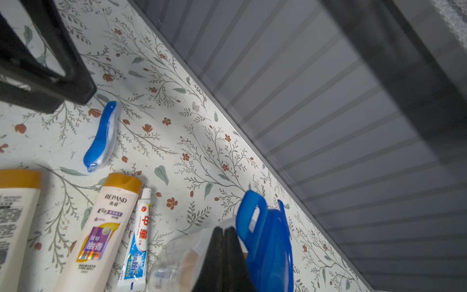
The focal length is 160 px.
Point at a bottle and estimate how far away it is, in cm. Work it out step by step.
Position in the image: (86, 271)
Edges: (83, 228), (118, 245)
Apparent size = sqrt((118 - 83)**2 + (245 - 228)**2) = 39 px
Actual size ~ 3.9 cm
Distance = focal length * actual size / apparent size = 160 * 3.9 / 39 = 16.0 cm
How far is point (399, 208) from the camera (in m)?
0.365
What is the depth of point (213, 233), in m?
0.087
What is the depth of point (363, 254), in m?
0.468
